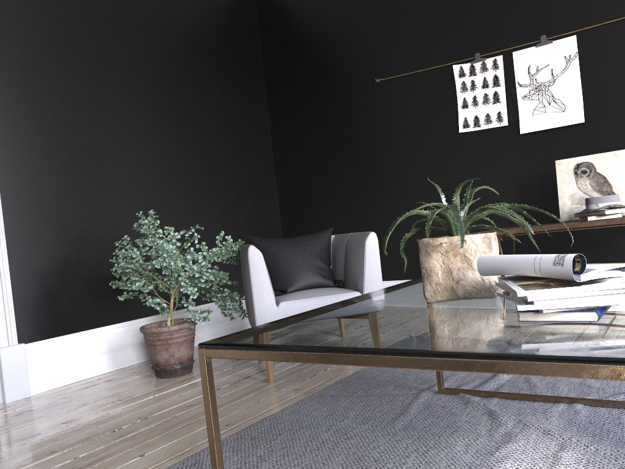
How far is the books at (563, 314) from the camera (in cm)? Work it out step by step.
Edge pixels: (518, 319), (604, 313)
Actual span ≈ 19.8 cm
Span in pixels = √((604 − 518)² + (319 − 313)²) = 86 px
Focal length ≈ 540 px
Distance = focal length × actual span / span in pixels = 540 × 19.8 / 86 = 124.3 cm
